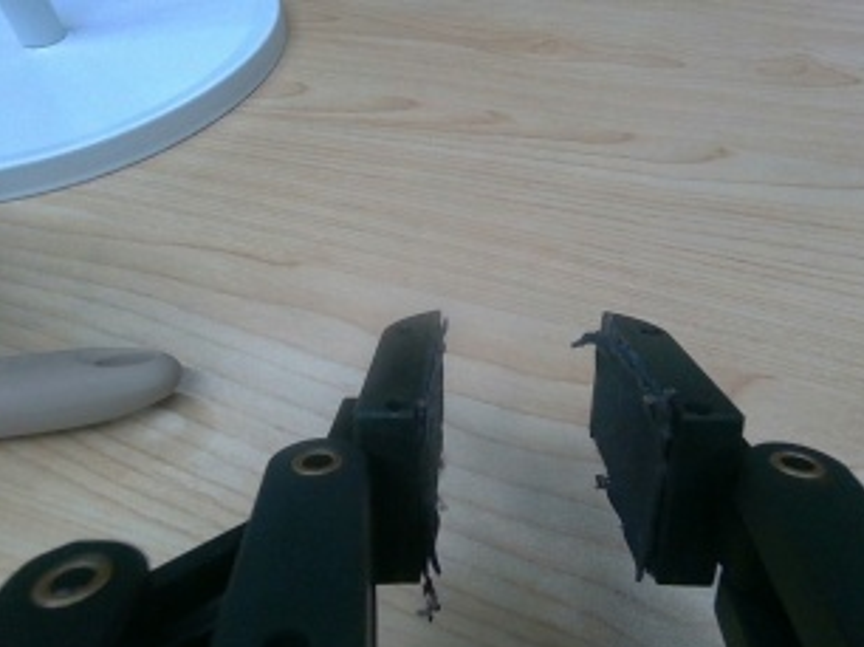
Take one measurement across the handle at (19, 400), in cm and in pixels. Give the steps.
Actual span ≈ 2.0 cm
Opposite edges: (14, 356), (24, 434)
Span in the image = √((24 − 14)² + (434 − 356)²) = 79 px
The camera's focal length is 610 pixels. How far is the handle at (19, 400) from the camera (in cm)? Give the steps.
Depth = focal length × actual span ÷ span in the image = 610 × 2.0 ÷ 79 = 15.4 cm
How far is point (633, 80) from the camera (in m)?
0.246
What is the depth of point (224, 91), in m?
0.240
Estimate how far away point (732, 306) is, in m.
0.170
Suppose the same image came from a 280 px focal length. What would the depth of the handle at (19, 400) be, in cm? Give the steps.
Depth = focal length × actual span ÷ span in the image = 280 × 2.0 ÷ 79 = 7.1 cm
